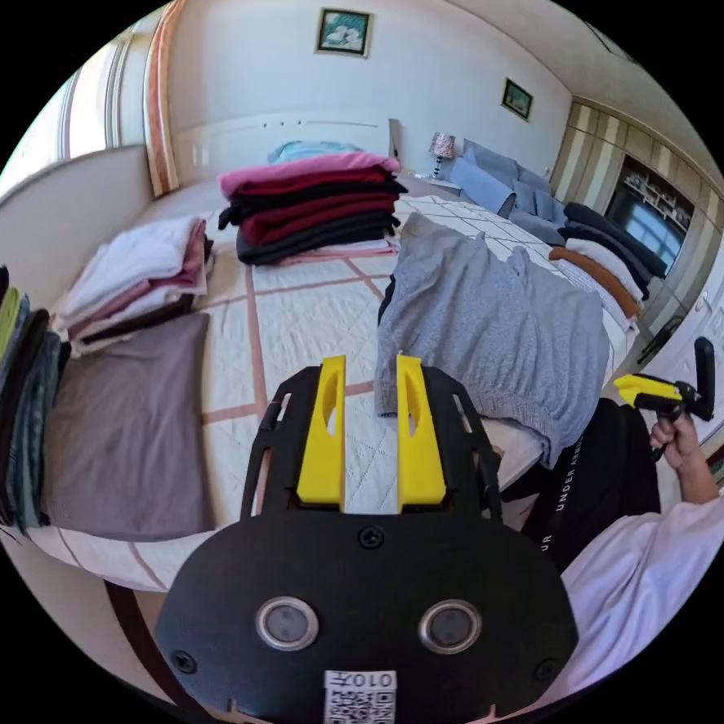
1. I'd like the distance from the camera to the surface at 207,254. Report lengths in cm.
approx. 38.8 cm
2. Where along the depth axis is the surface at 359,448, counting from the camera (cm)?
approx. 22.5 cm
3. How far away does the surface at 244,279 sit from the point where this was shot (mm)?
approx. 391 mm
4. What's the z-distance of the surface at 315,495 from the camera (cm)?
approx. 6.2 cm
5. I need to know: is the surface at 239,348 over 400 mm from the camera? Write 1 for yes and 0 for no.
0
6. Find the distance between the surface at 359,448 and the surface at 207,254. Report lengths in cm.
approx. 48.0 cm
